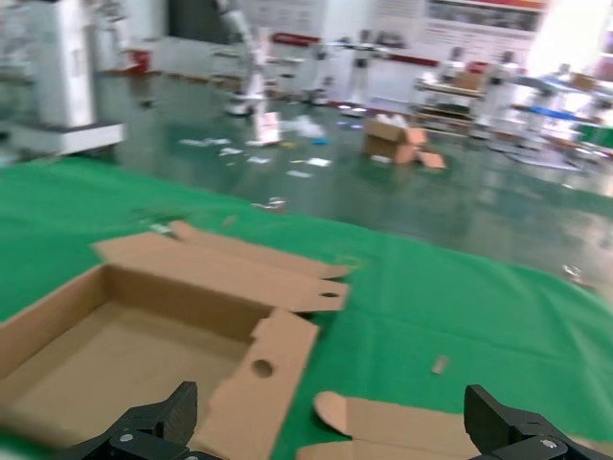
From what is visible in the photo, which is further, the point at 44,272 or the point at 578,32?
the point at 578,32

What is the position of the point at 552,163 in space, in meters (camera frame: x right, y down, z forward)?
(3.185, -0.903, 4.857)

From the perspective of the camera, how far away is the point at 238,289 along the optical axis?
0.436m

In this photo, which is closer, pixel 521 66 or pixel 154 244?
pixel 154 244

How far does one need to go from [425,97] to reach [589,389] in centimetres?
557.7

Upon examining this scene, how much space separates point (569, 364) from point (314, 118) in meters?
5.159

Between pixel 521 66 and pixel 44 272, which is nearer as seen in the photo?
pixel 44 272

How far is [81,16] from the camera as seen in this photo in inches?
94.46

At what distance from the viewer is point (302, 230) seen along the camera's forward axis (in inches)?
28.09

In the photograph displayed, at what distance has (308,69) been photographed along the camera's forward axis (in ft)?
19.261

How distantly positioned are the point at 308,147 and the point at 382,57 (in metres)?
2.472

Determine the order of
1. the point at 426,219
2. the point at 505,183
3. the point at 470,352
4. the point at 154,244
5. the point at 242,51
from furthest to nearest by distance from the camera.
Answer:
the point at 242,51, the point at 505,183, the point at 426,219, the point at 154,244, the point at 470,352

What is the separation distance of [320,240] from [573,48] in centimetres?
601.6

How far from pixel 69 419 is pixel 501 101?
19.683 ft

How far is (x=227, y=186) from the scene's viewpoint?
3.007 meters

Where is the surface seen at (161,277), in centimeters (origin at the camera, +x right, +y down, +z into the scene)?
(-16.9, 5.1, 42.9)

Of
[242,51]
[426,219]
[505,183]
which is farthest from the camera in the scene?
[242,51]

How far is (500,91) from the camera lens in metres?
5.160

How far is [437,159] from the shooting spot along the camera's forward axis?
4239mm

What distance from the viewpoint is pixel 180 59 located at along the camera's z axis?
6023 mm

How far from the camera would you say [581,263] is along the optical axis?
8.766 ft

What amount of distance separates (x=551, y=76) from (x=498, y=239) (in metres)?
3.421

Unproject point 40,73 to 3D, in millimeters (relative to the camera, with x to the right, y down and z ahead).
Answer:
(-1780, -1058, 2465)
